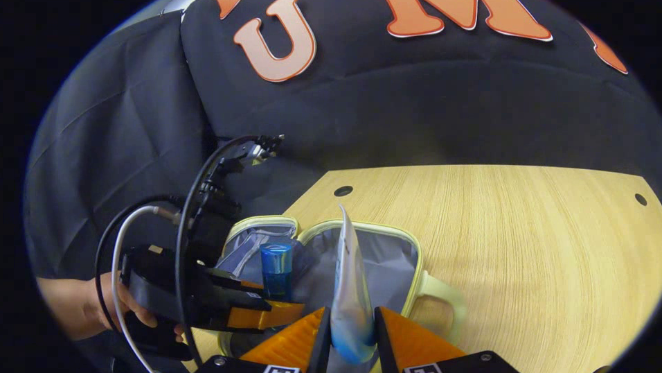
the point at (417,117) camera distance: 18.5 inches
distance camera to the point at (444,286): 8.6 inches
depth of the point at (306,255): 14.1 inches
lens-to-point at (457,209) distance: 15.3 inches
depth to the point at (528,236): 10.0 inches
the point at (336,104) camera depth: 21.2 inches
